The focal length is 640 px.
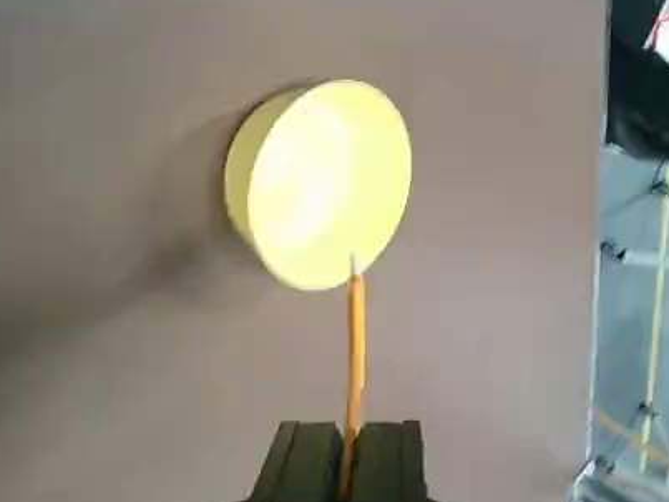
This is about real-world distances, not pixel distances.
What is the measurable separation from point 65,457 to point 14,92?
192 mm

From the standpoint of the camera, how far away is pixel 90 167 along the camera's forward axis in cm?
32.0

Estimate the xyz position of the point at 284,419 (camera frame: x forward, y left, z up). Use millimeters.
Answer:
(457, 34, -119)

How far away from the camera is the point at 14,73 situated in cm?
28.7

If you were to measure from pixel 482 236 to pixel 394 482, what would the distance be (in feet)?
1.495

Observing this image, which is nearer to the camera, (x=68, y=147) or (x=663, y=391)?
(x=68, y=147)

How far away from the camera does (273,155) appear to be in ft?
1.260

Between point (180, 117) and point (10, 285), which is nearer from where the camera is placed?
point (10, 285)

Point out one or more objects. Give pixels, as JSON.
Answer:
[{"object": "brush", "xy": [354, 348]}]

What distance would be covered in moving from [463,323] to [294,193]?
0.814ft

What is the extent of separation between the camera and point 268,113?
0.346 m

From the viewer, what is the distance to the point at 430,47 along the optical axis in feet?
1.467

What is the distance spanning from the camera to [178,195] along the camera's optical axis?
355mm

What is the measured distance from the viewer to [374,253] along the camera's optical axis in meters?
0.403

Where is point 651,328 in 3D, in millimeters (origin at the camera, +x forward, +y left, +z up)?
(3107, -1601, -390)

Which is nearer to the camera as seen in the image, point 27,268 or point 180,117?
point 27,268

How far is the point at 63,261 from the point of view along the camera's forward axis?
32.5 cm

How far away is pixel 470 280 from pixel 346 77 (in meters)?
0.238
